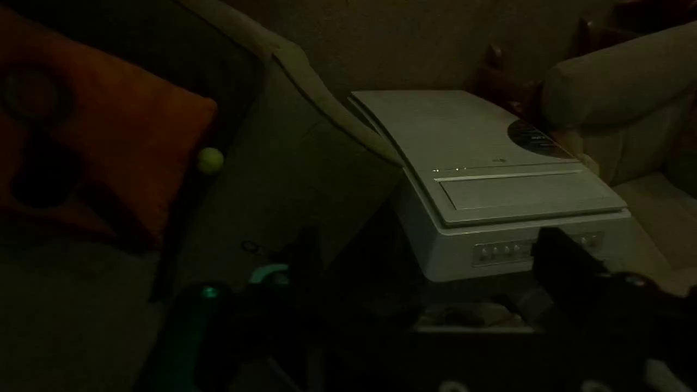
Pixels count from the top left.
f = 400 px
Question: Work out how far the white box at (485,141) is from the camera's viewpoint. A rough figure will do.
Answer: 39 inches.

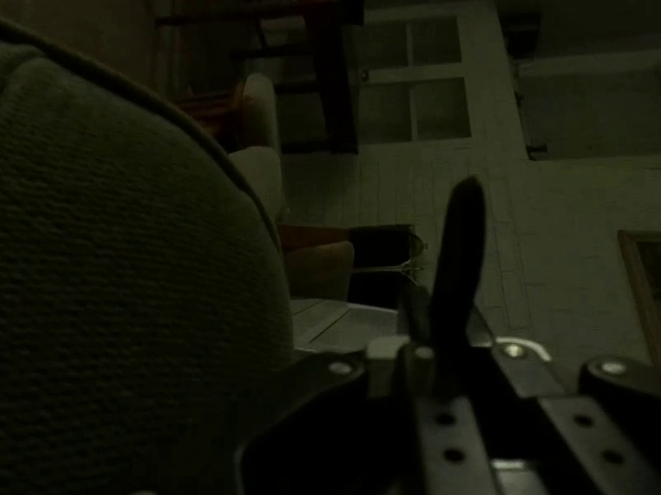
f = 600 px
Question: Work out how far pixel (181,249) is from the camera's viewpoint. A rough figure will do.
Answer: 7 inches.

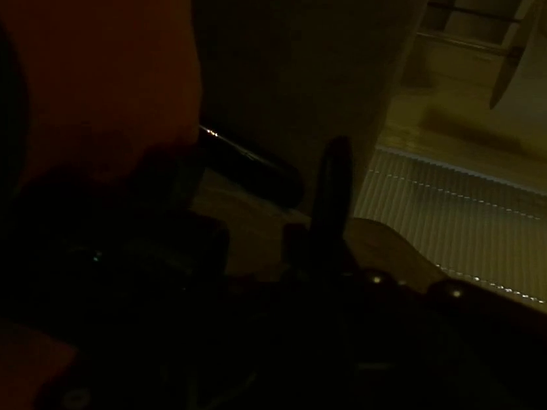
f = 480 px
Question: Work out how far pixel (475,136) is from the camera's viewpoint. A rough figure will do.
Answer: 60 inches.

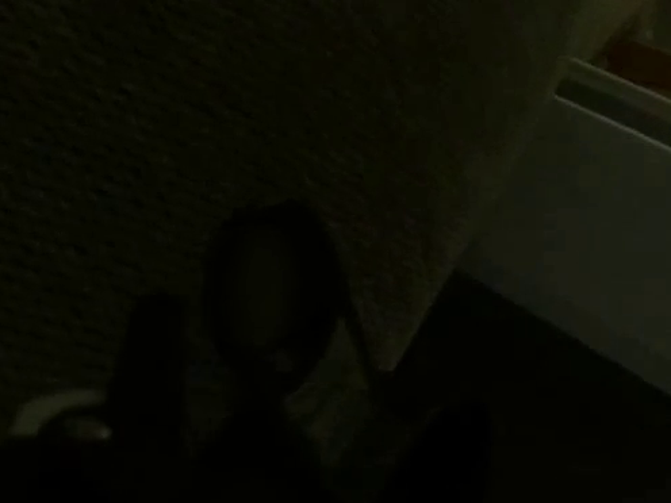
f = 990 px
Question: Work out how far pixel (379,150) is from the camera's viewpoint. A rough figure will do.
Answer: 9 inches.

